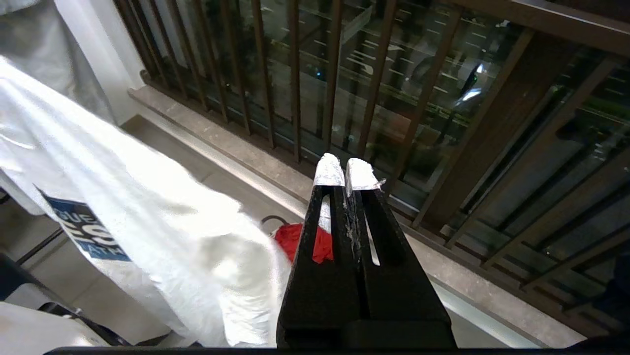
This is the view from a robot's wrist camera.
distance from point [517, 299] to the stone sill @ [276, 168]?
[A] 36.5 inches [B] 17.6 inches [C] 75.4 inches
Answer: A
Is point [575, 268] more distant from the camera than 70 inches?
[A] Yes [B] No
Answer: B
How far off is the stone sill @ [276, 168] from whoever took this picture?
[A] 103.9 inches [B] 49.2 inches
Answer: B
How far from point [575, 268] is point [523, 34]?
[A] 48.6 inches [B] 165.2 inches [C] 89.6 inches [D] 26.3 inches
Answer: D
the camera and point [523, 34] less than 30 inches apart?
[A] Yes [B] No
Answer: A
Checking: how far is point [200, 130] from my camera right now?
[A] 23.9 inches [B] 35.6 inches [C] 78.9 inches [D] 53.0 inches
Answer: D
